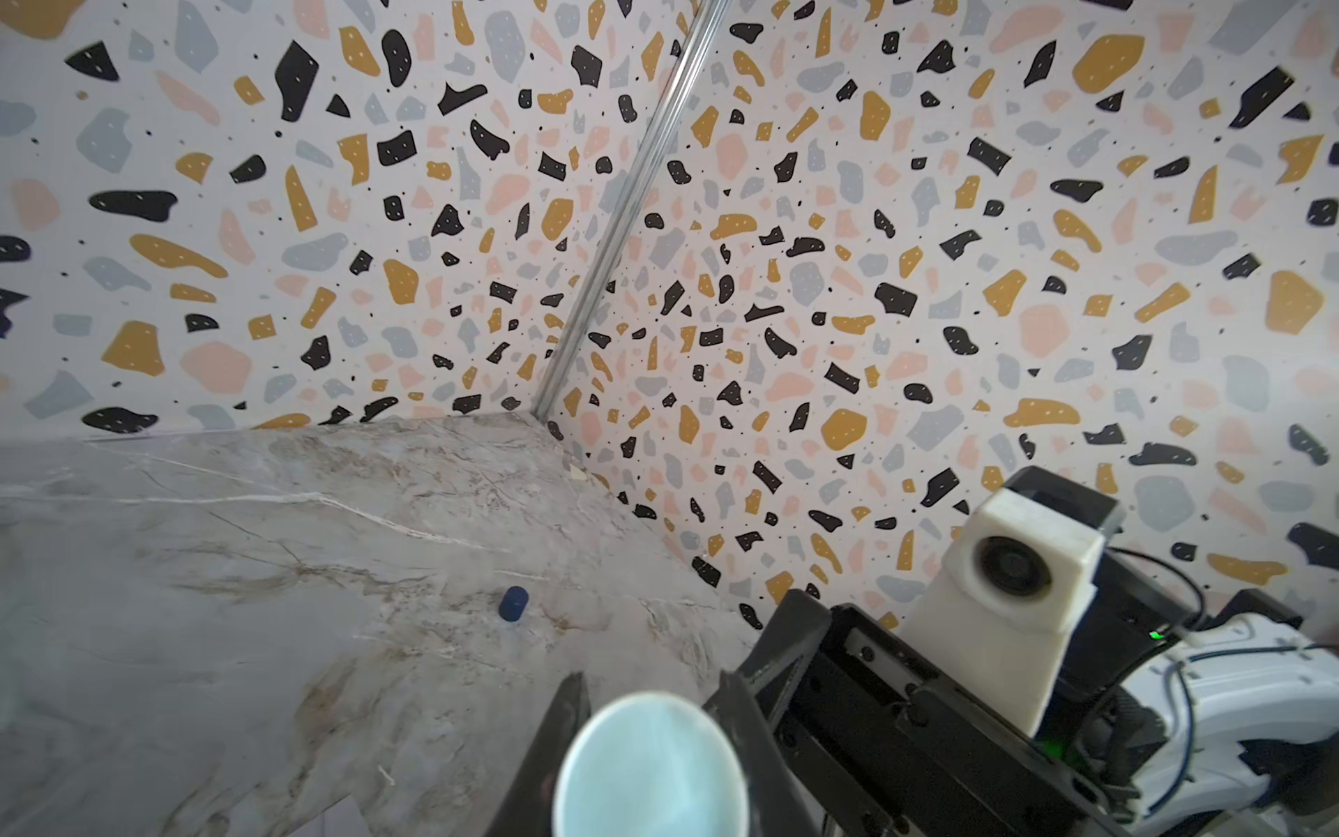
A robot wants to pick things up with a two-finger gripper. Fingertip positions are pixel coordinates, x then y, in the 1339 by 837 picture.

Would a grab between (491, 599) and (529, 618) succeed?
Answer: Yes

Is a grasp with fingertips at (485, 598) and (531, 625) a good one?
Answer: Yes

